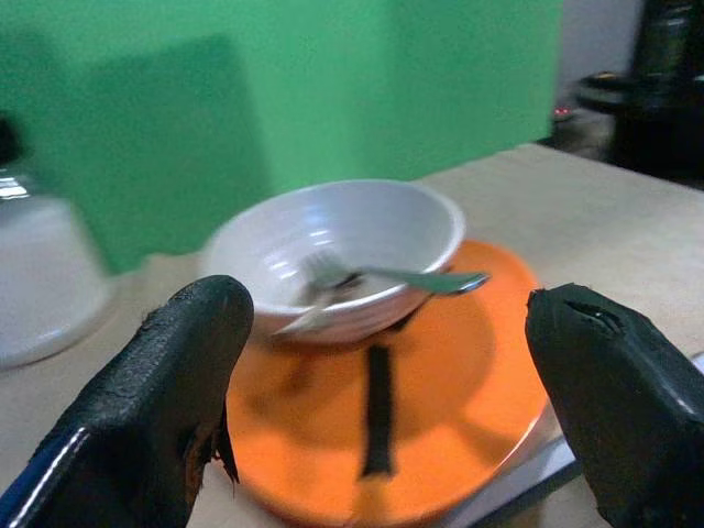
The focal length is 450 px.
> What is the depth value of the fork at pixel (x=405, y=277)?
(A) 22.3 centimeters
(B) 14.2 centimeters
A
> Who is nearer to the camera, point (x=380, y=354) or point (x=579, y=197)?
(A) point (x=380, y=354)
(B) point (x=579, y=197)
A
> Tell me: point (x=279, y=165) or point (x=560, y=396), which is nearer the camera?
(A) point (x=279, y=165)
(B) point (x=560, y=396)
B
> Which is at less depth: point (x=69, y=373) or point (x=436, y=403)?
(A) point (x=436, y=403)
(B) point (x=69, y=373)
A
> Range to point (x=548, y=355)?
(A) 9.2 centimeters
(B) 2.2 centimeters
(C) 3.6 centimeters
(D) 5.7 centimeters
A
